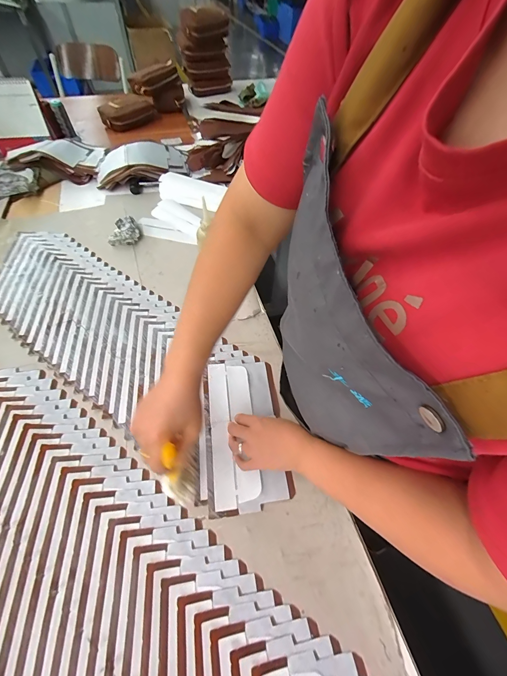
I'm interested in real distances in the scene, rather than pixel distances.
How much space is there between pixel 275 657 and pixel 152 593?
0.16m

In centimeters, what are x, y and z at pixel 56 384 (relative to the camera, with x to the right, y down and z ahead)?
(-35.4, 8.3, 49.4)

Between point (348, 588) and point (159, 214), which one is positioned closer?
point (348, 588)

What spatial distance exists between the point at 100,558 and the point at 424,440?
0.42m

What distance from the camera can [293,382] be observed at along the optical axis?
0.38 m

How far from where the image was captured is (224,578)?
0.35 m

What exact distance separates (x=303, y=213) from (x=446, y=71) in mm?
96

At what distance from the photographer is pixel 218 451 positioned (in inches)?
17.02

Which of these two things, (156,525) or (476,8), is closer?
(476,8)

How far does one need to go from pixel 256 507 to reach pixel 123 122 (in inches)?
54.93

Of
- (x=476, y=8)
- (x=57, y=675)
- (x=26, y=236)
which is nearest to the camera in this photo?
(x=476, y=8)

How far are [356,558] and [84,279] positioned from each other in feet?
2.38

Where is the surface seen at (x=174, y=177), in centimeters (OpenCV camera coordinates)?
(-24.7, -50.1, 86.9)

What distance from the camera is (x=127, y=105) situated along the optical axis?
108.7 centimetres

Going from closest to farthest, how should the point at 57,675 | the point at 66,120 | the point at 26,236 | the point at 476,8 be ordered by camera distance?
1. the point at 476,8
2. the point at 57,675
3. the point at 26,236
4. the point at 66,120

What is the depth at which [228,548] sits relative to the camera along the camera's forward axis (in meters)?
0.37

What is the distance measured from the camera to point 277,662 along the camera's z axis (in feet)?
1.00

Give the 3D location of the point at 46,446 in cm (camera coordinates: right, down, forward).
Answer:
(-31.7, 16.7, 42.2)

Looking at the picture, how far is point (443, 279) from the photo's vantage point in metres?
0.13

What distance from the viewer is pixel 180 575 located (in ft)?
1.13

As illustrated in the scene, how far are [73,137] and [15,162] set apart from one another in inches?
11.62

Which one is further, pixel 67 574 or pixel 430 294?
pixel 67 574

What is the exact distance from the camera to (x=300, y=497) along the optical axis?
399 mm
